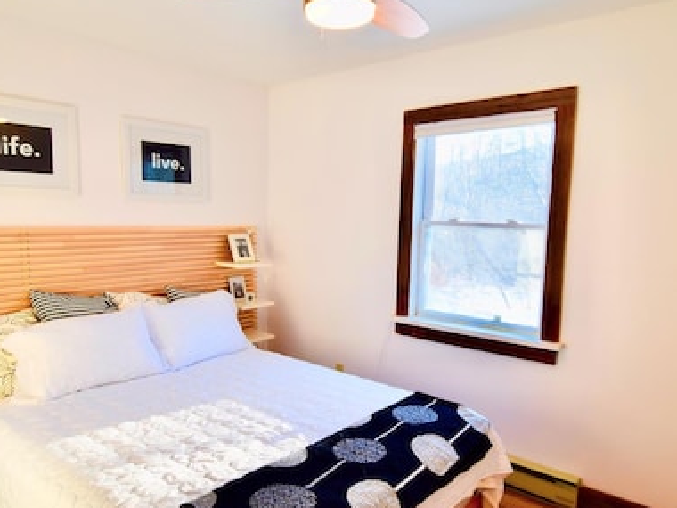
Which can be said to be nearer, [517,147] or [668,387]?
[668,387]

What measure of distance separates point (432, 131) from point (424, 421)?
1652 mm

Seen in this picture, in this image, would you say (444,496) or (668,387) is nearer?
(444,496)

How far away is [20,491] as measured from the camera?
168 centimetres

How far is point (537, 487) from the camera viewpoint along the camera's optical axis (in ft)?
8.37

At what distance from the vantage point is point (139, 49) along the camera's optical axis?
2961 millimetres

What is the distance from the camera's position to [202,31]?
2.64m

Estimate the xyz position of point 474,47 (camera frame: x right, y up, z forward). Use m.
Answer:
(0.74, 1.11, 2.73)

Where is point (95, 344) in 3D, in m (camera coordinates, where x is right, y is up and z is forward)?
(-1.19, -0.45, 2.43)

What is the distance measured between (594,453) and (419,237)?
1481mm

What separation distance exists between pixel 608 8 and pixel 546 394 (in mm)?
1866

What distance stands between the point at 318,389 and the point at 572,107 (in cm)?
185

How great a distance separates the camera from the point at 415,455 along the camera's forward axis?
183 centimetres

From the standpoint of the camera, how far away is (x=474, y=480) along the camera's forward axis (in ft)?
6.53

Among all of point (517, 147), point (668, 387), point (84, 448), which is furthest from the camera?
point (517, 147)

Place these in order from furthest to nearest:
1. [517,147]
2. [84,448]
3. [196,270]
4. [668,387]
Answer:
1. [196,270]
2. [517,147]
3. [668,387]
4. [84,448]

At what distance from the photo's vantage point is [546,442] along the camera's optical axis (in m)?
2.56

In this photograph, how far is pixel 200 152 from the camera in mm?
3419

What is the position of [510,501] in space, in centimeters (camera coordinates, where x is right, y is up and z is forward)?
(90, -130, 253)

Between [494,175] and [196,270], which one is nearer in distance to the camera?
[494,175]

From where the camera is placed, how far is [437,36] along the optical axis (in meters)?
2.65

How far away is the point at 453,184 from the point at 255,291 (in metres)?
1.76

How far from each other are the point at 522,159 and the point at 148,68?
7.49ft
